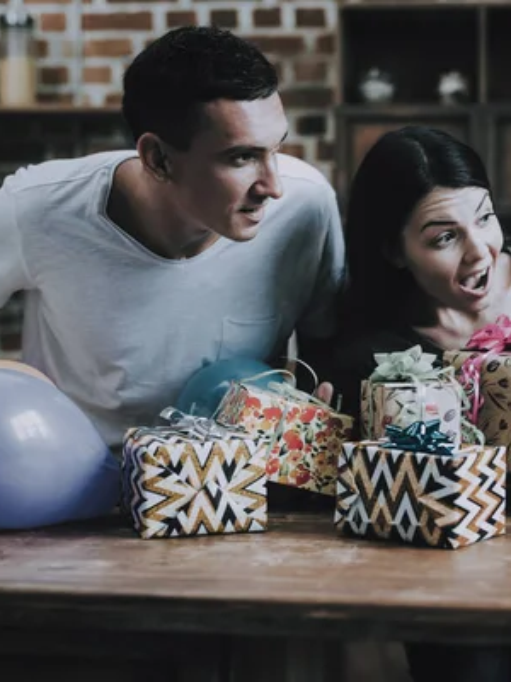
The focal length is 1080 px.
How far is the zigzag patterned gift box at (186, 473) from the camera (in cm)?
132.8
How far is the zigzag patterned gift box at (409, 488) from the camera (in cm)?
128.3
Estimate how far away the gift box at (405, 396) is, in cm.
141.1
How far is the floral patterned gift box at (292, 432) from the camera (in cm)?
145.8
